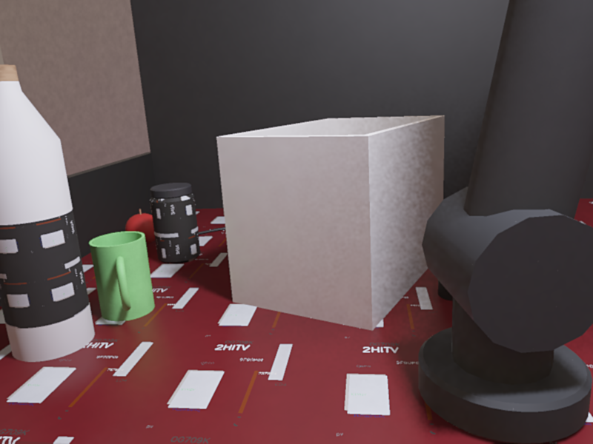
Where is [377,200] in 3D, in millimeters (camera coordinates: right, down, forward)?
(89, -23, 545)

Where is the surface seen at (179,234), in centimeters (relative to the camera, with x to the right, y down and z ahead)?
(-19.3, 2.1, 81.4)

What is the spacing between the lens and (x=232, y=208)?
62.4cm

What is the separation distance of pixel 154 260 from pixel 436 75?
710 mm

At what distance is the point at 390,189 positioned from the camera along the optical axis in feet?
1.889

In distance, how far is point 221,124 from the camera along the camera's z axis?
117.3cm

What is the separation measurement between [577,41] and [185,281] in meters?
0.590

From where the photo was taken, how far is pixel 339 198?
1.781ft

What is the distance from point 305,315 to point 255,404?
0.587 ft

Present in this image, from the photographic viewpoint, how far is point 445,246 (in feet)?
1.313

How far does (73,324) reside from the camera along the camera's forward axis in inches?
21.68

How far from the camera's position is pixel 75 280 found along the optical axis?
0.551 meters

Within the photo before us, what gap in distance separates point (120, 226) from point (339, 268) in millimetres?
650

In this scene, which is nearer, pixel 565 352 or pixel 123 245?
pixel 565 352

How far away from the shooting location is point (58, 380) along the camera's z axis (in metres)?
0.499

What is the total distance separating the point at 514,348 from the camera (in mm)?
362

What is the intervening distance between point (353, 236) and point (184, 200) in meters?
0.363

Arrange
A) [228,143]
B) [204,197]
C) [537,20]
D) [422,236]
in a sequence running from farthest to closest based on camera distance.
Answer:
[204,197] > [422,236] > [228,143] > [537,20]

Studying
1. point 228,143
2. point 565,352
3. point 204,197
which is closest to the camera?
point 565,352

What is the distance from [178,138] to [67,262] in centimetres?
70.3

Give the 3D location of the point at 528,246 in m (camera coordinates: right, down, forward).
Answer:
(0.160, 0.017, 0.342)

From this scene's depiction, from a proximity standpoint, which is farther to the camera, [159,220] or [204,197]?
[204,197]

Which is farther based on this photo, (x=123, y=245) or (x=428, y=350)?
(x=123, y=245)
